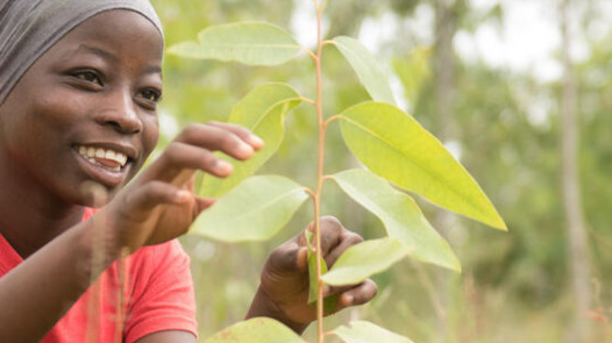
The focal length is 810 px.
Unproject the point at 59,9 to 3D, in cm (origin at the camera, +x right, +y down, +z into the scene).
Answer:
(-42, -28, 139)

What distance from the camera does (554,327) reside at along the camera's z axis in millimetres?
7087

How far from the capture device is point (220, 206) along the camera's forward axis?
900 millimetres

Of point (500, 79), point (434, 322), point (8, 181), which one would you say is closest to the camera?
point (8, 181)

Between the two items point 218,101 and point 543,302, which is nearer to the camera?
point 218,101

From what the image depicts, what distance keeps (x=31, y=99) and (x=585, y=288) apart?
3.50 meters

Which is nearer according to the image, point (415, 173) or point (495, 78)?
point (415, 173)

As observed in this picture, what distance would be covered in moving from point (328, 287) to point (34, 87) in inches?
23.8

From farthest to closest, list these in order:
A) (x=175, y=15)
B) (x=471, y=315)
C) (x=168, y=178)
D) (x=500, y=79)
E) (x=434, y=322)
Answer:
1. (x=500, y=79)
2. (x=434, y=322)
3. (x=175, y=15)
4. (x=471, y=315)
5. (x=168, y=178)

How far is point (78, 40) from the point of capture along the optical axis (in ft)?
4.44

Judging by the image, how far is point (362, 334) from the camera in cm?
101

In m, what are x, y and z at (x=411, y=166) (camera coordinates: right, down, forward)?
(0.13, -0.01, 1.03)

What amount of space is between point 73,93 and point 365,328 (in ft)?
2.05

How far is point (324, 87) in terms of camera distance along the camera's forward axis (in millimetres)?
3926

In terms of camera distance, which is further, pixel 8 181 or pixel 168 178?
pixel 8 181

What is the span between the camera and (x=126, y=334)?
1.60 meters

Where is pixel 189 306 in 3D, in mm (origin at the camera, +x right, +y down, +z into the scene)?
(-238, 274, 1651)

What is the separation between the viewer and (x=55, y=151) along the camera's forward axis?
134 centimetres

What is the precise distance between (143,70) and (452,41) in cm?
505

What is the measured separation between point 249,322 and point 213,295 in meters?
3.09

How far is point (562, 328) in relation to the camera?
7.04 meters

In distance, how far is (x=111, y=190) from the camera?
1.39m

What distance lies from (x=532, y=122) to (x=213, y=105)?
4.94 m
